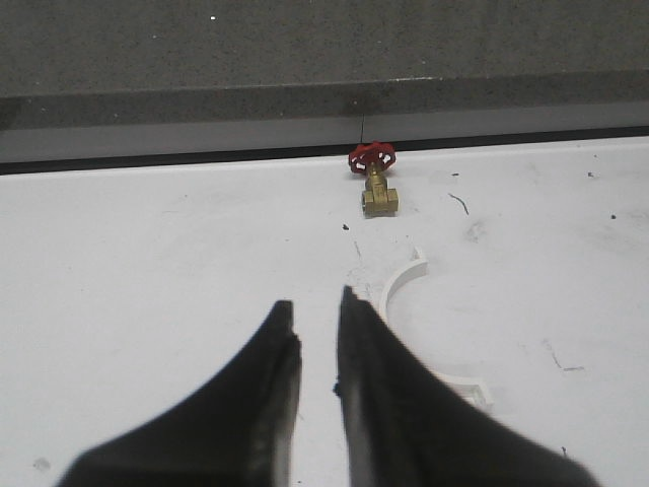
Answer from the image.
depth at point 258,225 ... 495mm
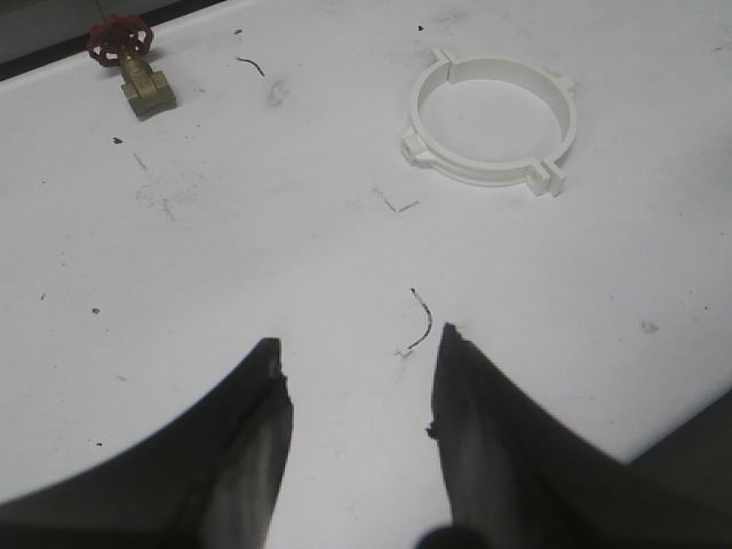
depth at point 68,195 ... 409mm
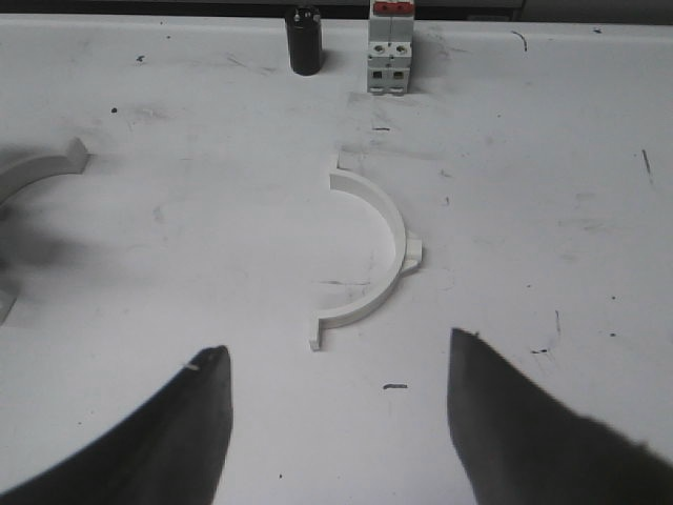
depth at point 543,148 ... 422mm
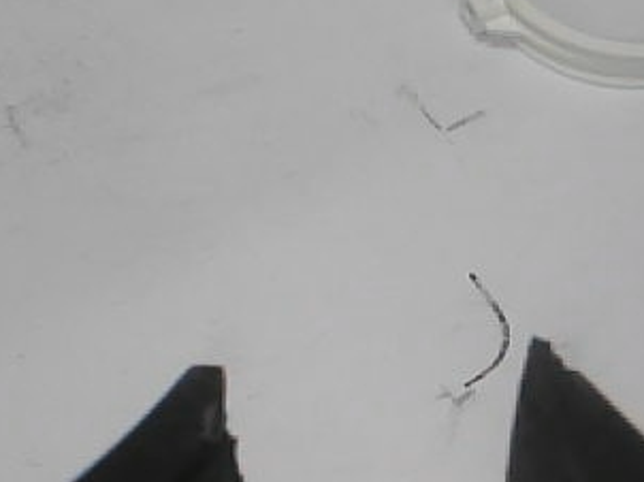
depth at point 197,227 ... 380mm
